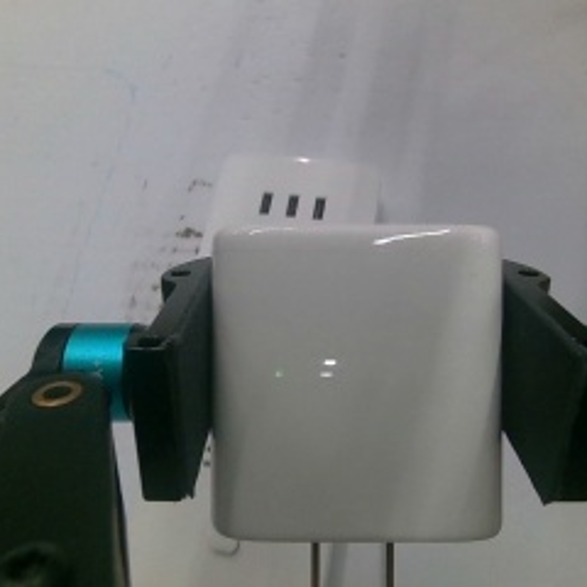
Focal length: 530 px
How far does the glossy white plug adapter @ x=360, y=306 lie from the point of view of this shot, in metres? Use a full sentence.
=> The glossy white plug adapter @ x=360, y=306 lies at roughly 0.092 m from the camera.
How wide is the glossy white plug adapter @ x=360, y=306 where the fingers would close on it, in metres? Use a full sentence.
=> The true width of the glossy white plug adapter @ x=360, y=306 is 0.049 m.
